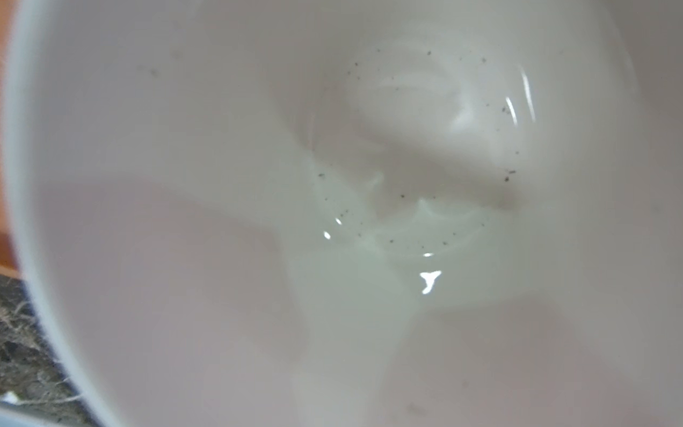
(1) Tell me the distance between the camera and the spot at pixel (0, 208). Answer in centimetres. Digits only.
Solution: 16.0
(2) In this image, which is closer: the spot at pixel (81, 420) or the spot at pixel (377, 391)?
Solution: spot at pixel (377, 391)
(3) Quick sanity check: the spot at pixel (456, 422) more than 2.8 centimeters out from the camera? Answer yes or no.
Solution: Yes
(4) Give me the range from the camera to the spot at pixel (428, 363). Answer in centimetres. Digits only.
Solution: 7.8
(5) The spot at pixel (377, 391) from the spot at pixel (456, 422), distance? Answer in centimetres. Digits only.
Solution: 1.6
